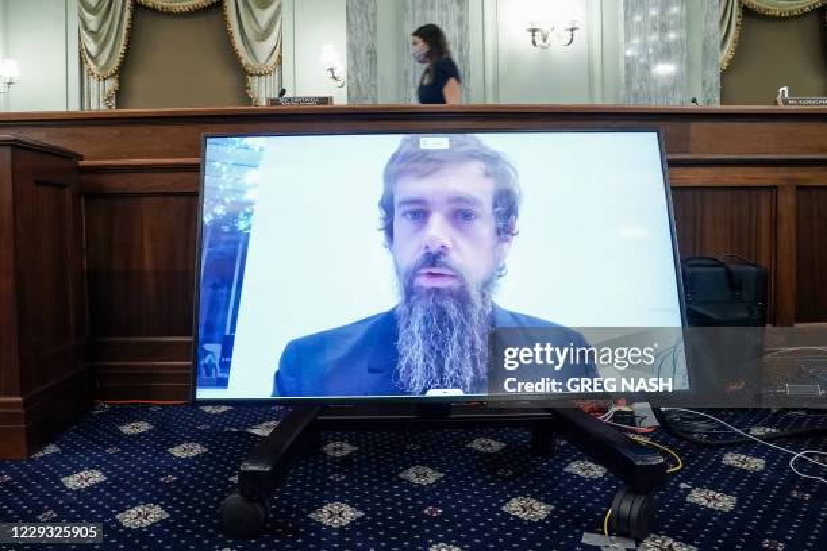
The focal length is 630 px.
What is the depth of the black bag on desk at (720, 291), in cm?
172.9
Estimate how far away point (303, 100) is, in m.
2.695
